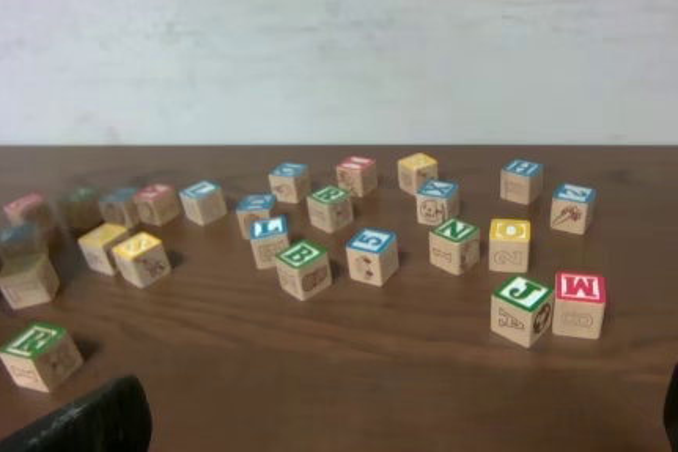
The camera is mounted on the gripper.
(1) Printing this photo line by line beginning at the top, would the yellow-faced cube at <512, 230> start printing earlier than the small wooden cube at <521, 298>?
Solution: yes
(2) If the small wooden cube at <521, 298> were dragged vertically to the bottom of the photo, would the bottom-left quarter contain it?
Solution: no
